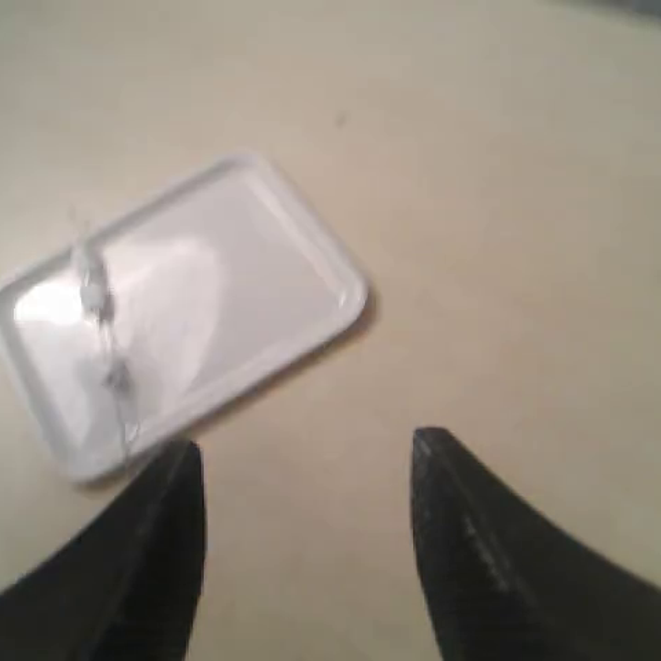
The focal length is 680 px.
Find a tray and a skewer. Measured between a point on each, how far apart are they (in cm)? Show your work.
Tray: at (274, 274), depth ≈ 50.7 cm
Skewer: at (124, 420), depth ≈ 48.2 cm
Difference in the image plane ≈ 14.8 cm
Depth difference = 50.7 - 48.2 = 2.5 cm
Straight-line distance = √(difference in the image plane² + depth difference²) = √(14.8² + 2.5²) = 15.0 cm
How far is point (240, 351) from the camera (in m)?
0.486
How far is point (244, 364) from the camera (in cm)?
48.1
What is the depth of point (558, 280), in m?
0.462
